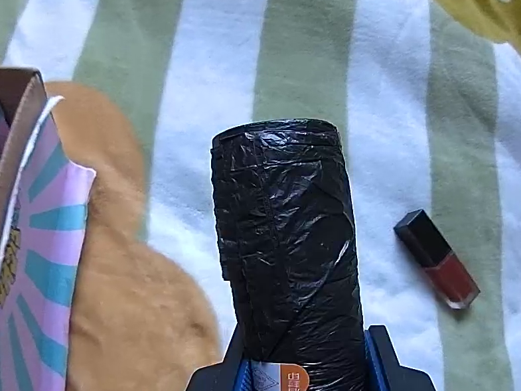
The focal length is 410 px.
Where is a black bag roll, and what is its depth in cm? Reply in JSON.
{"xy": [280, 181], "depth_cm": 9.8}
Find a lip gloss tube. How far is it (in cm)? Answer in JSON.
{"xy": [417, 230], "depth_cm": 28.2}
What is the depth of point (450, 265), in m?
0.283
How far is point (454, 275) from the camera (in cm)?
28.4
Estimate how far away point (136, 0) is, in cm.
25.9
